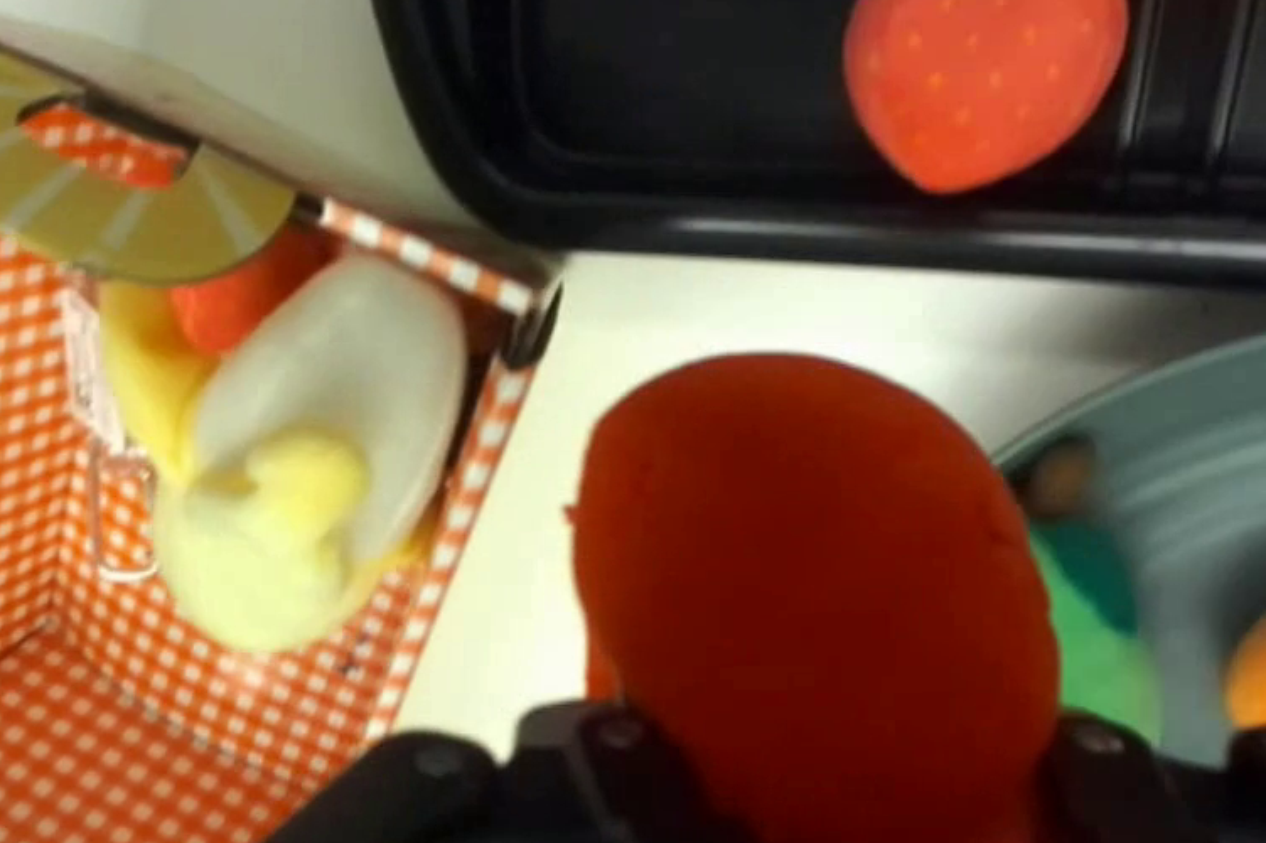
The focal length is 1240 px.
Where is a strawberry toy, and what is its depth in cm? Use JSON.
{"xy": [985, 31], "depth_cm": 24.0}
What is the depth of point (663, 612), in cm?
13.7
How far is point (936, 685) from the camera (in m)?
0.130
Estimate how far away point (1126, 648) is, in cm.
26.4
